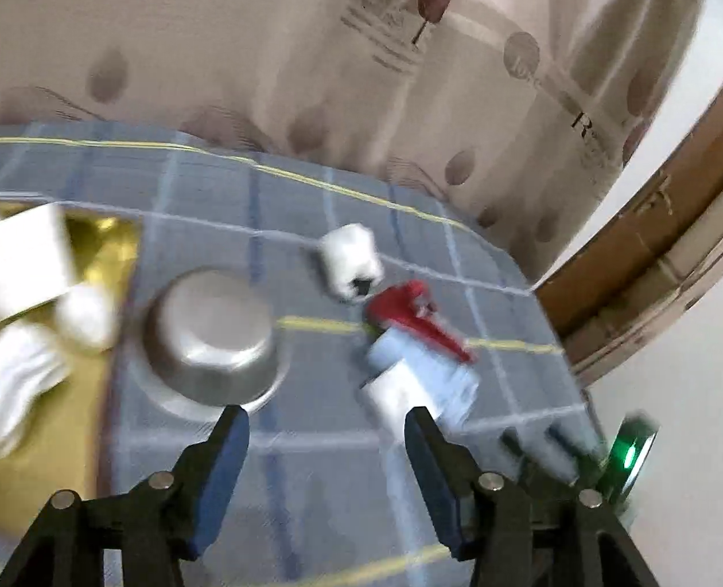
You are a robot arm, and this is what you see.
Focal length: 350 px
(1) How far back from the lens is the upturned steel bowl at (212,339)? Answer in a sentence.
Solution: Looking through the camera, the upturned steel bowl at (212,339) is about 219mm away.
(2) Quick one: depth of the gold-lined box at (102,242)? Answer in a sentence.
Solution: Measured from the camera, the gold-lined box at (102,242) is 241mm away.
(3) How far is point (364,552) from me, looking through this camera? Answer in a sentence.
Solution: Looking through the camera, point (364,552) is about 200mm away.
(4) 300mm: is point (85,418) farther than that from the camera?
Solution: No.
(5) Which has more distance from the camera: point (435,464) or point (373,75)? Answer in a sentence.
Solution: Of point (373,75) and point (435,464), the one with the larger depth is point (373,75).
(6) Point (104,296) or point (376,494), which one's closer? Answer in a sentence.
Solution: Measured from the camera, the closer of point (376,494) and point (104,296) is point (104,296).
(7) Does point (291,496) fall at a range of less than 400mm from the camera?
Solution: Yes.
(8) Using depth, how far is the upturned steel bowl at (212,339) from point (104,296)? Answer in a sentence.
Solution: Taking depth into account, the upturned steel bowl at (212,339) and point (104,296) are 91mm apart.
